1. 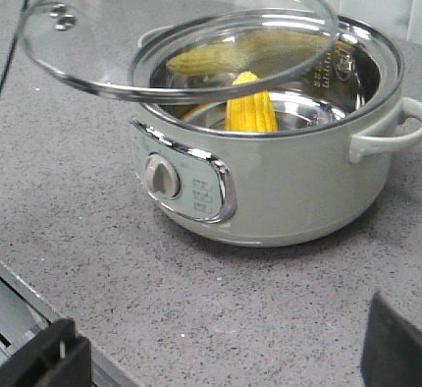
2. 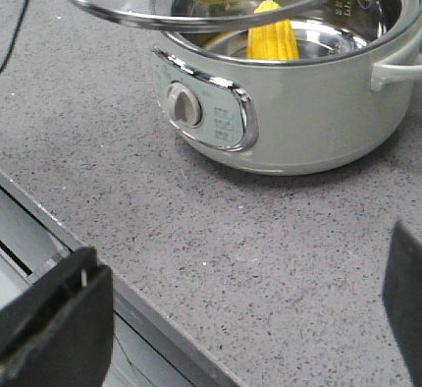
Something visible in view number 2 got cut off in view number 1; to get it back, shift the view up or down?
down
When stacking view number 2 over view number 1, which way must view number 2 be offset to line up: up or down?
down
